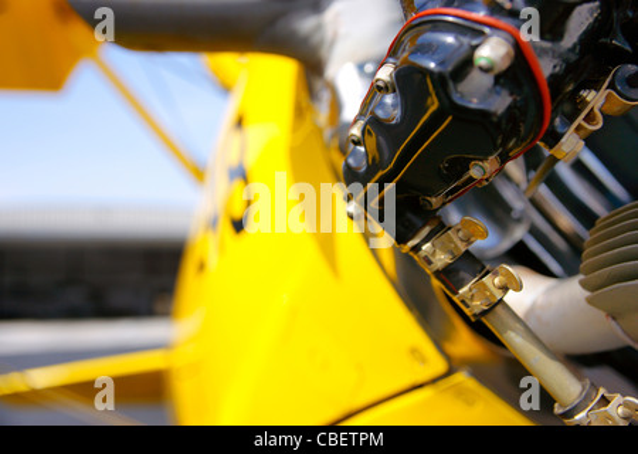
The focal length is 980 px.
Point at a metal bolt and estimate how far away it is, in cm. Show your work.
Position in the image: (494, 56)
Edge pixels: (474, 63), (512, 48)
Span in the image = sqrt((512 - 474)**2 + (63 - 48)**2) = 41 px
Real span ~ 2.9 cm
Depth = focal length * real span / span in the image = 980 * 2.9 / 41 = 69.3 cm
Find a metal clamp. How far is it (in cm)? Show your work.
Position in the image: (451, 244)
Edge pixels: (423, 263), (481, 223)
Span in the image = sqrt((481 - 423)**2 + (263 - 223)**2) = 70 px
Real span ~ 5.8 cm
Depth = focal length * real span / span in the image = 980 * 5.8 / 70 = 81.2 cm
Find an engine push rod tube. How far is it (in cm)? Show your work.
Position in the image: (492, 304)
Edge pixels: (426, 226), (580, 406)
Span in the image = sqrt((580 - 426)**2 + (406 - 226)**2) = 237 px
Real span ~ 19.7 cm
Depth = focal length * real span / span in the image = 980 * 19.7 / 237 = 81.5 cm
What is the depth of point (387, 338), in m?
0.955
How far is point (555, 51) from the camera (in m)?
0.702
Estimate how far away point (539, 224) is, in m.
1.048
